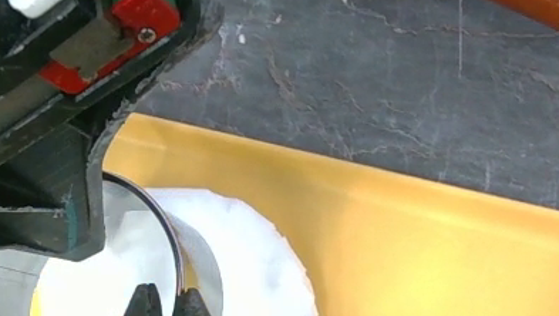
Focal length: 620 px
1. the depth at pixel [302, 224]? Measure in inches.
9.0 in.
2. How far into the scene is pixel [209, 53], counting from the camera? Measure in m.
0.250 m.
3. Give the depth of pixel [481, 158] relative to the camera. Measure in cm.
23.0 cm.
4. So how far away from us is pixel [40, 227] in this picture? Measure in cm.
15.5 cm.
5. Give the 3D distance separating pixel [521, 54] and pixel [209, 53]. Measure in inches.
4.5 in.
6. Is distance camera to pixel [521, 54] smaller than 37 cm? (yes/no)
Yes.
